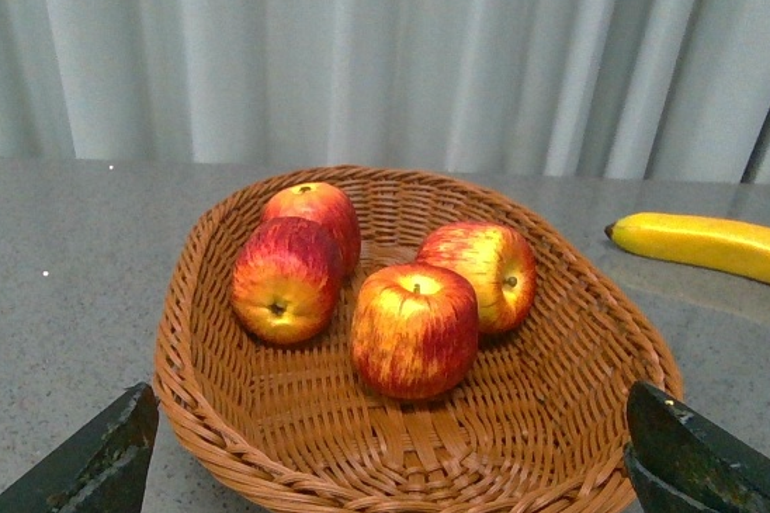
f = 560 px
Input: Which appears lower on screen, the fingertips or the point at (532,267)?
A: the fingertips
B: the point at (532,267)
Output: A
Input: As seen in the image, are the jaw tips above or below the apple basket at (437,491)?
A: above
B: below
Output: A
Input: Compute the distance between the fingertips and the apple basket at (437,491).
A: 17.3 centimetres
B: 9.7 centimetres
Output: A
